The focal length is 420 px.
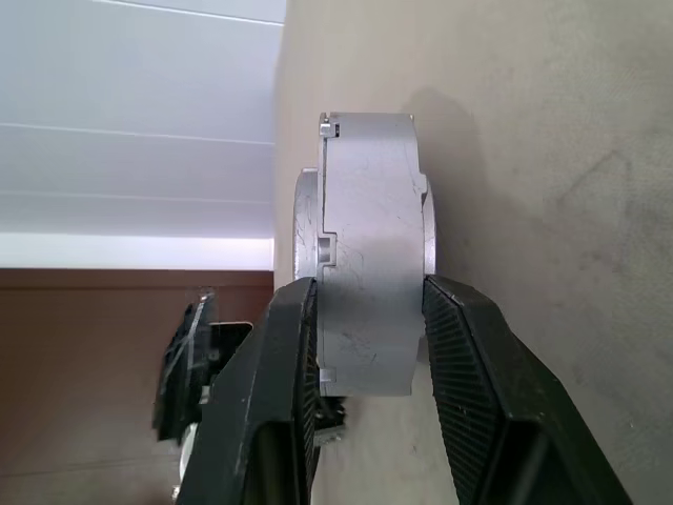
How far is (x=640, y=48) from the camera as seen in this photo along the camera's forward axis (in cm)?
7.5

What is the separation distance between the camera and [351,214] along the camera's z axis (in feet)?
0.326

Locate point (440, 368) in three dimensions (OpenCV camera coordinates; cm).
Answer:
(2.2, 2.3, 8.2)

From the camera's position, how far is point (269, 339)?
7.1 cm

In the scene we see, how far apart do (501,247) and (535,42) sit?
5.2 centimetres

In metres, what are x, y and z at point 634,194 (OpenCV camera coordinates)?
(0.056, -0.011, 0.075)

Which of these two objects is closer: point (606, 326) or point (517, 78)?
point (606, 326)

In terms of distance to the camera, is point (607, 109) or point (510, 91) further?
point (510, 91)

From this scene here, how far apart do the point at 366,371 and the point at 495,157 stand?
0.226ft

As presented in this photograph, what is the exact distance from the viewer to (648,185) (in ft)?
0.240

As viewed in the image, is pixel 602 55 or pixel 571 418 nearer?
pixel 571 418

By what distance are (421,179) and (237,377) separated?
64 millimetres

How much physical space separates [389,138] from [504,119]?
3.3 cm

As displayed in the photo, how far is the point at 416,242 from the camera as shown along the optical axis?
0.098 metres

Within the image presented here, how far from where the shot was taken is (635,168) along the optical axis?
0.247 feet

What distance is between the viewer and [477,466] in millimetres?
64

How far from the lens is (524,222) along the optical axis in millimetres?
104

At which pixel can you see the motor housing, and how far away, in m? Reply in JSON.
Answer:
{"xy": [370, 253], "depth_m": 0.098}
